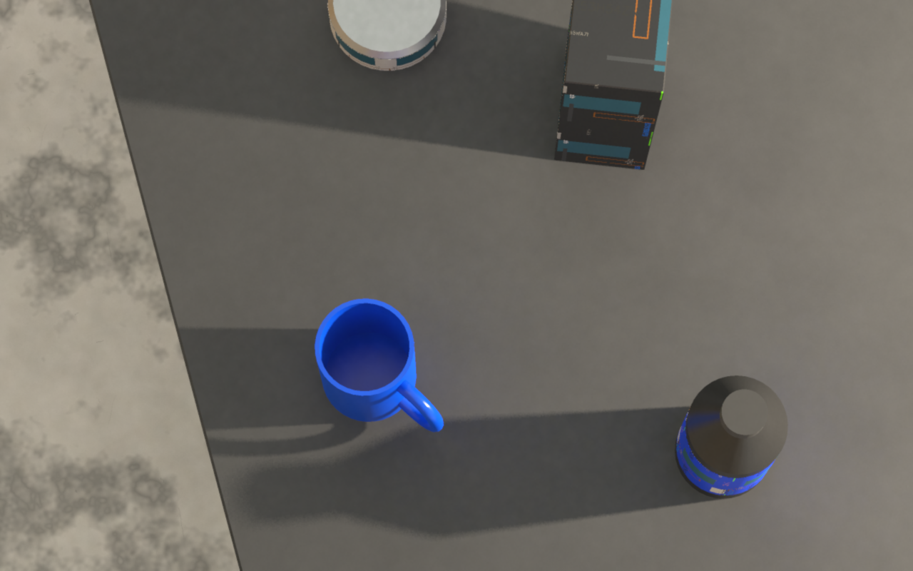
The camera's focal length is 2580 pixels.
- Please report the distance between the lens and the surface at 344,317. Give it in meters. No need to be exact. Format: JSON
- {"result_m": 1.8}
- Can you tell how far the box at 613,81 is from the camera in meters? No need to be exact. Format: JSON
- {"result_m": 1.7}
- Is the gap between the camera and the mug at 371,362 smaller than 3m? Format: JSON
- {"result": true}
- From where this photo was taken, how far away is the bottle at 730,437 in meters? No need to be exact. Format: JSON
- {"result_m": 1.7}
